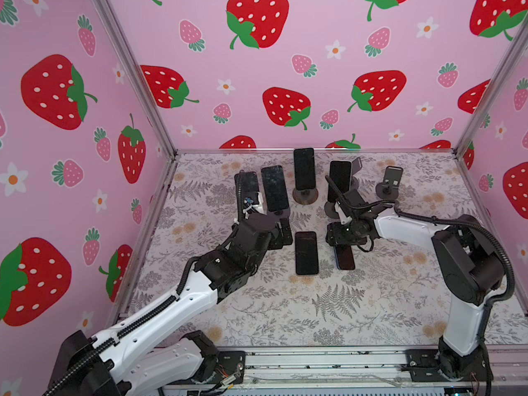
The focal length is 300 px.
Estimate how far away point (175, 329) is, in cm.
48.9
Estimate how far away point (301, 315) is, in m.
0.839
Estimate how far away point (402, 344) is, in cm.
79.3
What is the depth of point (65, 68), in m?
0.711
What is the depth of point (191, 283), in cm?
51.8
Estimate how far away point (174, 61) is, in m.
0.981
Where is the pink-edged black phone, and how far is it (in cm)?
(307, 256), 93.6 cm
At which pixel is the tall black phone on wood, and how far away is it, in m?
(305, 172), 1.008 m
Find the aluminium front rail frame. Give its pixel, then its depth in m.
(395, 366), 0.770 m
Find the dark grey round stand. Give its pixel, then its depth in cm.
(388, 189), 109.5 cm
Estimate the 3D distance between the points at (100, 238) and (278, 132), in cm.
68.3
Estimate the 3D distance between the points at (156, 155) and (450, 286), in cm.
107.9
